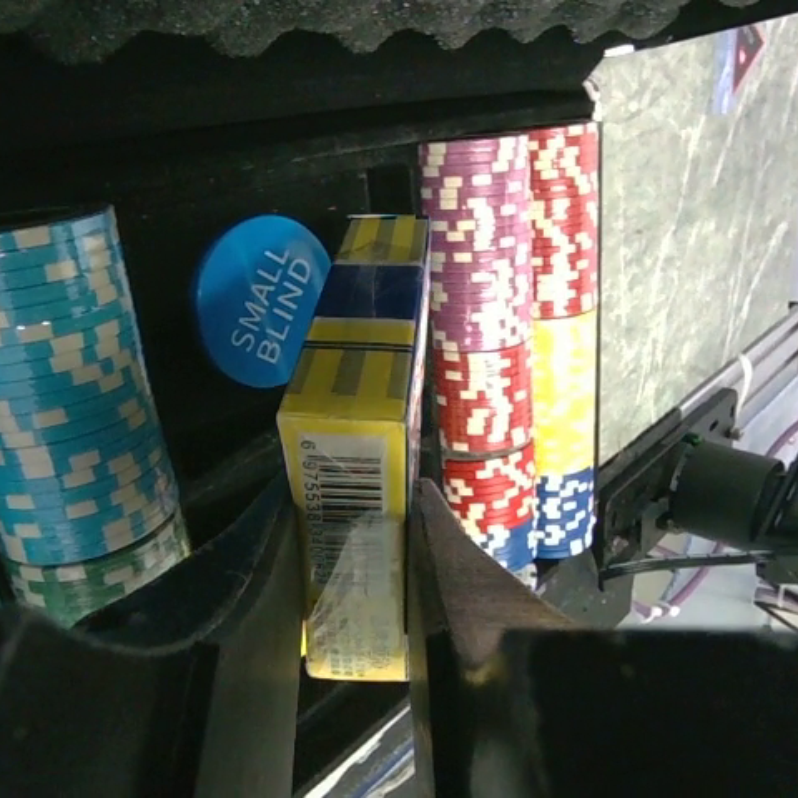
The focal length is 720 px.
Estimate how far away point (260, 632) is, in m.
0.088
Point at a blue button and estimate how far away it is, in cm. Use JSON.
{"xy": [263, 266], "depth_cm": 20.3}
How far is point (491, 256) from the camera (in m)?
0.228
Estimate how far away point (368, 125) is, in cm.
18.8
